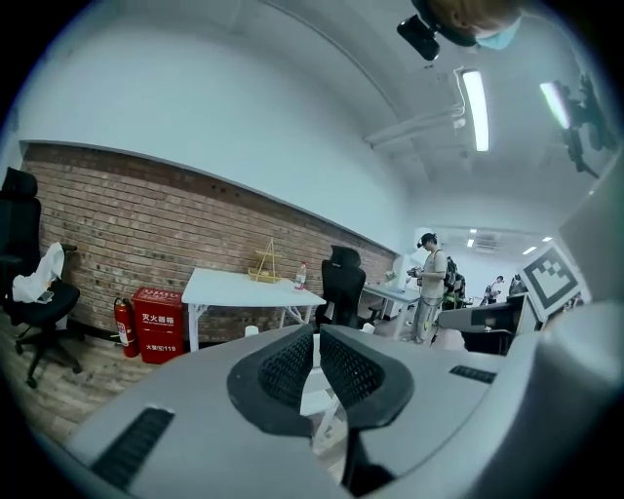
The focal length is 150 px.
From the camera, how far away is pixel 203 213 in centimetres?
93.2

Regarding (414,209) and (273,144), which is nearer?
(273,144)

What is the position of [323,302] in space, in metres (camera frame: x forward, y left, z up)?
(0.926, -0.059, -0.324)

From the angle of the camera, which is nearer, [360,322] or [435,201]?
[360,322]

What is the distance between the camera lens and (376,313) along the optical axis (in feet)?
4.26

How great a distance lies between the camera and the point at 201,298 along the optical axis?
0.53m

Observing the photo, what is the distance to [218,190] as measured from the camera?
0.97 m

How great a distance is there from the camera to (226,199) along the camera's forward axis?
3.353ft

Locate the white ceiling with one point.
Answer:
(322, 88)

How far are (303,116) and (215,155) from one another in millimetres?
946

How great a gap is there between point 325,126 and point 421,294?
2.47m

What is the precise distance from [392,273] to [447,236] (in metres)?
2.61

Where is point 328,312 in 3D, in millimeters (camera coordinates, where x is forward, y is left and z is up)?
(1313, -129, -557)

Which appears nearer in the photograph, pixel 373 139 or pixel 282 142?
pixel 282 142

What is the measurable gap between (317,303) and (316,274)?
758 mm

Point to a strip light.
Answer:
(475, 109)

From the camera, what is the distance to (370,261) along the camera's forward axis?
2.30m

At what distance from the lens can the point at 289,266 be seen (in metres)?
1.43

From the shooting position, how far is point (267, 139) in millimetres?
1007
